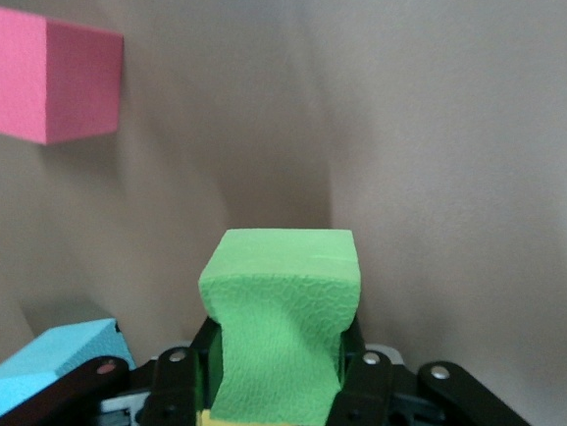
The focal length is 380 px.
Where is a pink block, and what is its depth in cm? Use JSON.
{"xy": [55, 68], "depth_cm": 18.5}
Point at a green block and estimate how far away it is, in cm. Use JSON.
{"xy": [280, 289], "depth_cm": 13.7}
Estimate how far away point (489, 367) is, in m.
0.249
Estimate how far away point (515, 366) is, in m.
0.247
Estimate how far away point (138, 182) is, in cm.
25.2
